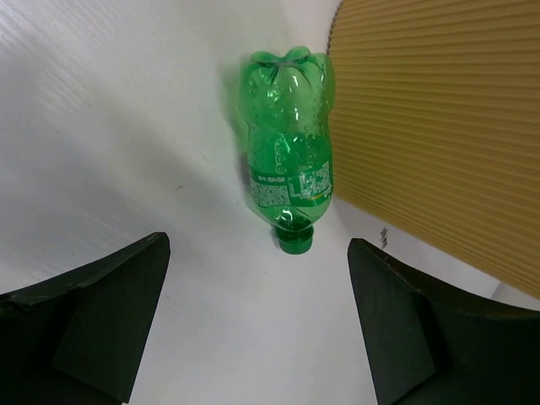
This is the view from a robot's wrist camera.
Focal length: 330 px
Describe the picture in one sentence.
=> A green plastic bottle lies on a pale surface beside a ribbed tan object, with two black gripper fingers at the bottom of the view.
What's the approach-axis offset to the spot @ (439, 110) from the fingertips? No need to be exact.
=> 0.08 m
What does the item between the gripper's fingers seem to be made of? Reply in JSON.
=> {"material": "plastic"}
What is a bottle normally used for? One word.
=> Drinking
What's the distance to the green bottle @ (287, 160) from the camera position? No need to be exact.
=> 0.21 m
how much left or right till im lined up with the spot @ (439, 110)
No need to be exact.
=> Right 0.10 m
